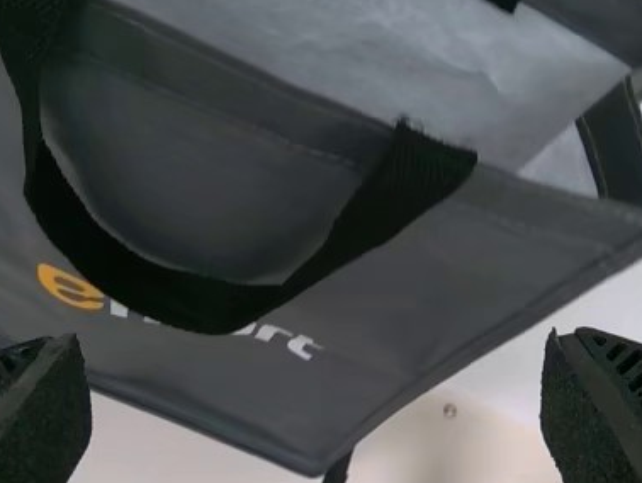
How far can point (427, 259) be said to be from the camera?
0.855 ft

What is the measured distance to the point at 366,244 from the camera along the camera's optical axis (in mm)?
228

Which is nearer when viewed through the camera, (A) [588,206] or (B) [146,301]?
(A) [588,206]

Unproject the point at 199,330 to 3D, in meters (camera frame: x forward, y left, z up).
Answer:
(0.283, 0.051, -0.038)

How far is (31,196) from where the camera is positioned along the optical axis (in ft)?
0.760

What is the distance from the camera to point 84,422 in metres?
0.115

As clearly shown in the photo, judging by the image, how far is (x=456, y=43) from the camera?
31.8cm

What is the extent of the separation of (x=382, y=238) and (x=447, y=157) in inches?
1.63

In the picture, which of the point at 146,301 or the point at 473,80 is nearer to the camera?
the point at 146,301

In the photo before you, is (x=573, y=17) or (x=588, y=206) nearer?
(x=588, y=206)

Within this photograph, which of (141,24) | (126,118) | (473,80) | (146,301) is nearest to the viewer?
(141,24)

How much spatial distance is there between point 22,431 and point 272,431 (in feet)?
1.406

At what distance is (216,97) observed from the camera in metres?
0.203

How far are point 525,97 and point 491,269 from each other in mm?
110

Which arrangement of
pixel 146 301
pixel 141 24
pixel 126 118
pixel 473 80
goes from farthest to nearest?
pixel 473 80
pixel 146 301
pixel 126 118
pixel 141 24

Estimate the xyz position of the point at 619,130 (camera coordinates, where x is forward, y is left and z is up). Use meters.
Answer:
(0.238, -0.107, 0.040)

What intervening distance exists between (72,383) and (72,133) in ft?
0.477

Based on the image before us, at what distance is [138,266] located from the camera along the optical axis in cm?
28.4

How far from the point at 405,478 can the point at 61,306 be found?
32.5cm

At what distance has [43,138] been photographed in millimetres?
229

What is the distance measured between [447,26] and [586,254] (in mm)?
135

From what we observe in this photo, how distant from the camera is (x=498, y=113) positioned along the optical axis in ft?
1.101

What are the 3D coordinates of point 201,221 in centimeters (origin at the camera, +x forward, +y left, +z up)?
(26.1, 4.5, 0.7)
